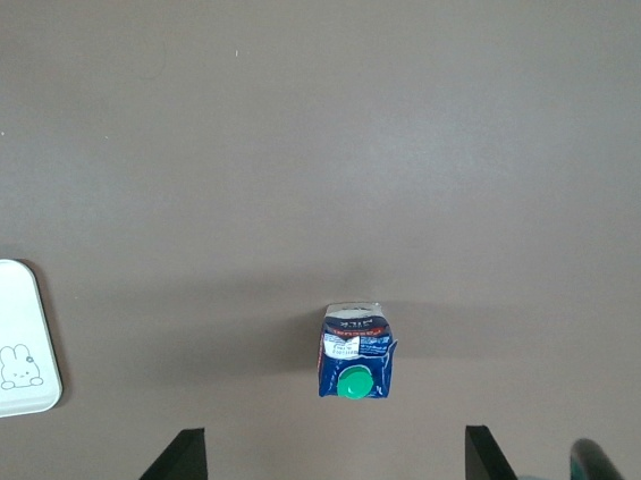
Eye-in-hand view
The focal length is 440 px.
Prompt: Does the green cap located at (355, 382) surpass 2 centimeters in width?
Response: Yep

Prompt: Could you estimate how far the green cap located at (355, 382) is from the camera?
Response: The green cap located at (355, 382) sits about 41.6 centimeters away.

